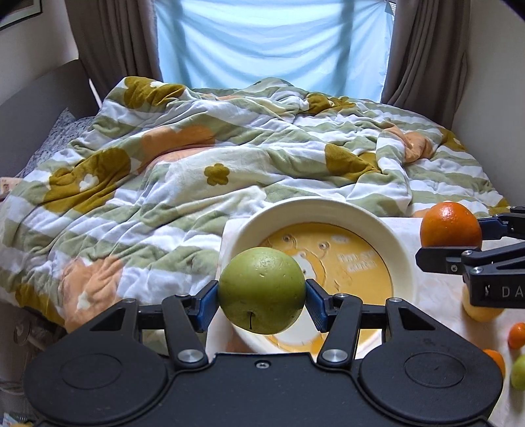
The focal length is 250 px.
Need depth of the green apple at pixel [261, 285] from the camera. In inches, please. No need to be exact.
5 inches
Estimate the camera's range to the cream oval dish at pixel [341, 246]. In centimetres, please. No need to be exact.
26 centimetres
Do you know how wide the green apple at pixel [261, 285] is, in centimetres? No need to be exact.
5 centimetres
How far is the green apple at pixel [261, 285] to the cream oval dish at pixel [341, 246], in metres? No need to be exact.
0.17 metres
